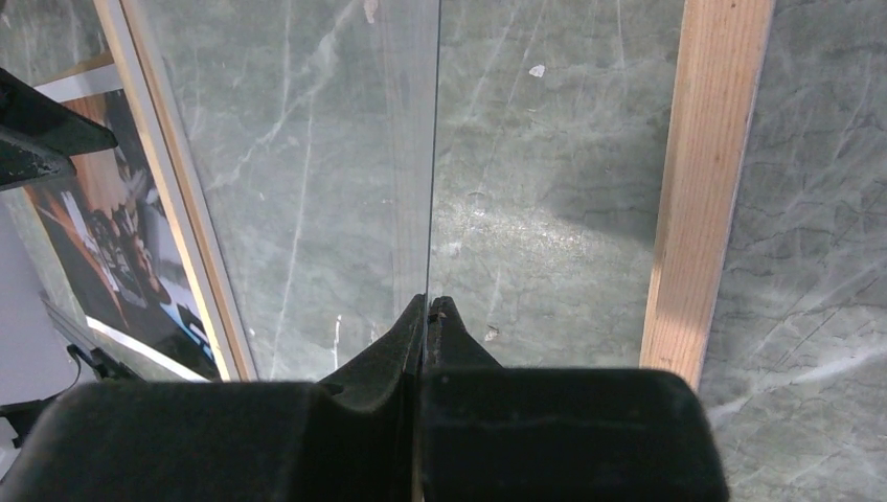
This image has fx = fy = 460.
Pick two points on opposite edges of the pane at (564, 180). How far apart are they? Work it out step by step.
Actual size ≈ 8.9 cm
Edge pixels: (435, 175), (659, 185)
Apparent size = √((659 - 435)² + (185 - 175)²) = 224 px
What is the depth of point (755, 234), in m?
0.135
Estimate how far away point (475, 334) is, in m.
0.217
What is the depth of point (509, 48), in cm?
15.7
